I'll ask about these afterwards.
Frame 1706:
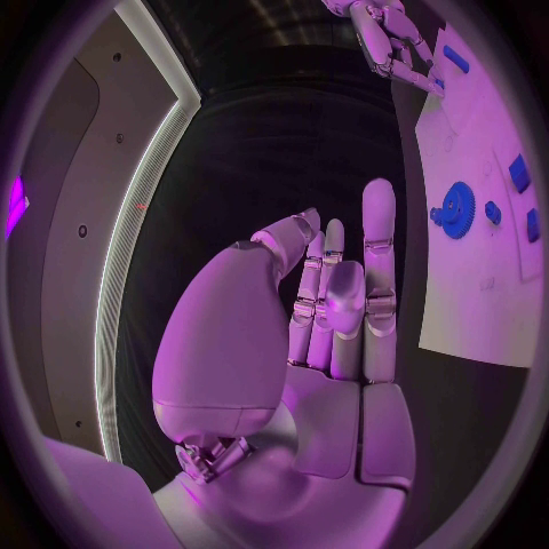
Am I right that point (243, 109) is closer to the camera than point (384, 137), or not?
no
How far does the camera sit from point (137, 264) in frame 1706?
Looks like 1033 millimeters.
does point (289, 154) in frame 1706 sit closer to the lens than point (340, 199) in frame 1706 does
no
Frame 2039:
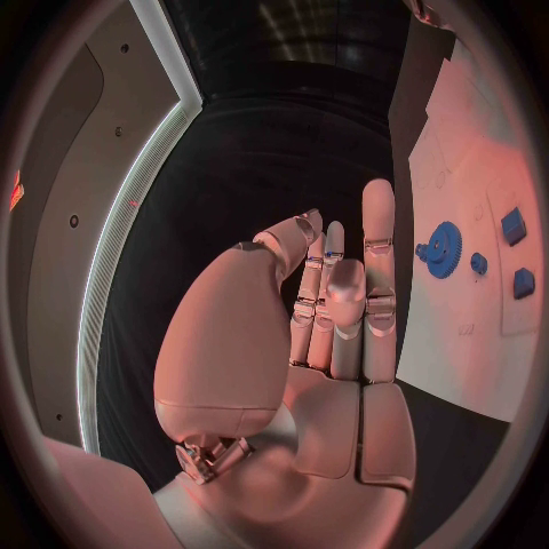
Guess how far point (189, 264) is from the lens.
The depth is 746 millimeters.
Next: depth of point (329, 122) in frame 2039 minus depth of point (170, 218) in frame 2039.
Close to -147 millimeters.
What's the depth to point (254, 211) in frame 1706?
Approximately 697 millimeters.
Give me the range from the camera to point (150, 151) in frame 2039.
It's 1106 millimeters away.
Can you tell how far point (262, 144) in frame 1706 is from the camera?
It's 761 millimeters away.
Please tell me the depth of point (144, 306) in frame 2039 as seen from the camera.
771 millimeters from the camera.
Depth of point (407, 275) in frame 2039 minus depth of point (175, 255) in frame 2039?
About -554 millimeters.
